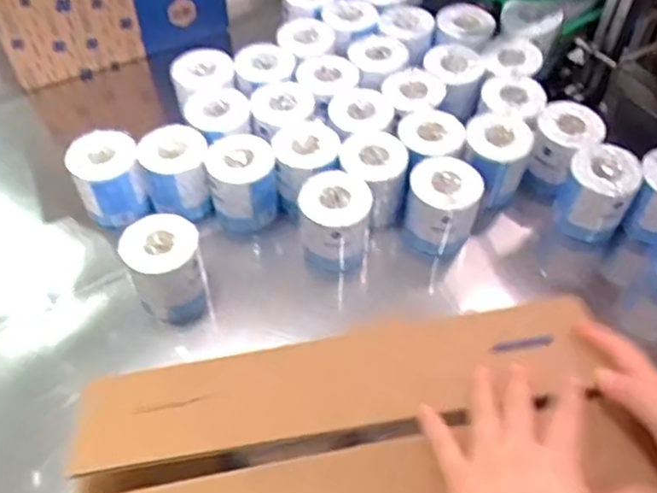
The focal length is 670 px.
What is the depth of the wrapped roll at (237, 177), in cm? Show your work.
Edges: (241, 134), (241, 233)
Physical size ≈ 15.2 cm
Size in the image = 233 − 134 = 99 px
Depth = focal length × physical size / size in the image = 670 × 15.2 / 99 = 102.9 cm
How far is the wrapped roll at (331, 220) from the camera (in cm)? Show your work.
Edges: (335, 169), (335, 271)
Physical size ≈ 15.1 cm
Size in the image = 271 − 169 = 102 px
Depth = focal length × physical size / size in the image = 670 × 15.1 / 102 = 99.2 cm
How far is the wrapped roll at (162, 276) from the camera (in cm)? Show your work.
Edges: (166, 213), (167, 323)
Physical size ≈ 15.2 cm
Size in the image = √((167 − 166)² + (323 − 213)²) = 110 px
Depth = focal length × physical size / size in the image = 670 × 15.2 / 110 = 92.6 cm
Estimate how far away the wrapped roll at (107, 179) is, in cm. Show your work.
Edges: (88, 132), (131, 224)
Physical size ≈ 15.4 cm
Size in the image = √((131 − 88)² + (224 − 132)²) = 102 px
Depth = focal length × physical size / size in the image = 670 × 15.4 / 102 = 101.2 cm
